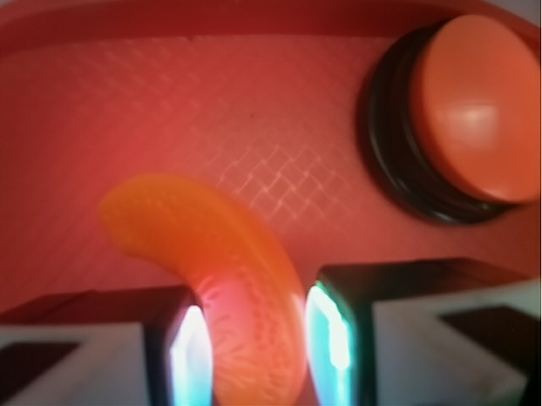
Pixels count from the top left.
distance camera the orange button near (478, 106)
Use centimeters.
8.5
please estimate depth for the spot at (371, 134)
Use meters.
0.105
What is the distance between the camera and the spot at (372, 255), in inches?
4.6
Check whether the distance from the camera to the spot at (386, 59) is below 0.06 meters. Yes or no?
No
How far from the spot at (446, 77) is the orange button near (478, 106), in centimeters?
1.4
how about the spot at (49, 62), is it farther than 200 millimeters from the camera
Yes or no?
No
